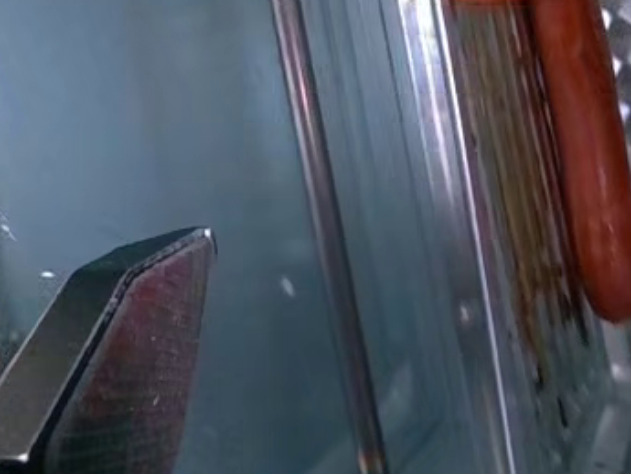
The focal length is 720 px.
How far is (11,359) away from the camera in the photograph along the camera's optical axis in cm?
6.8

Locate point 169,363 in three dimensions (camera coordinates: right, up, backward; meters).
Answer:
(-0.017, -0.015, -0.086)

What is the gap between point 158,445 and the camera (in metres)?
0.081

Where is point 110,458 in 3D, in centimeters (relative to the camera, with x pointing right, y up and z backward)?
(-1.9, -2.1, -7.0)

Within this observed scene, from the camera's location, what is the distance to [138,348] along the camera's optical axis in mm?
76

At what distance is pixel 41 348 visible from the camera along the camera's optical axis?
69mm

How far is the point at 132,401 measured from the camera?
0.245 feet

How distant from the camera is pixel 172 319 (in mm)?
86

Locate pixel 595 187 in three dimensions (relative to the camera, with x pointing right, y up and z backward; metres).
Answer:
(0.075, 0.013, -0.191)

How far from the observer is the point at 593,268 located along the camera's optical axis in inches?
7.59

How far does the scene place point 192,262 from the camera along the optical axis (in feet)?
0.306

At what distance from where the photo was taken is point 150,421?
0.260ft
